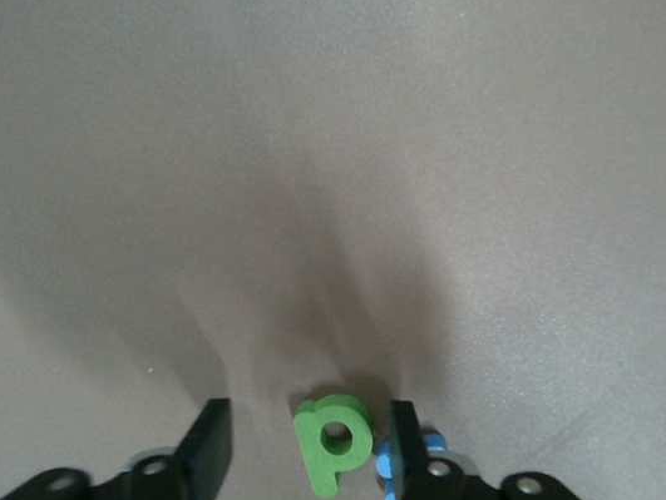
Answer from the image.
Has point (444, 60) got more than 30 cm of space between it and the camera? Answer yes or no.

no

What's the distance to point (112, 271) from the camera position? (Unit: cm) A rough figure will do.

16

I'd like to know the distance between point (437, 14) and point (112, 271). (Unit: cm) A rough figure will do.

13

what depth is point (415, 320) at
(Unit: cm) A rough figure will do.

15

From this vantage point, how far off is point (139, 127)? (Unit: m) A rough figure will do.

0.15

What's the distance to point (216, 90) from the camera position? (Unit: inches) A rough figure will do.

6

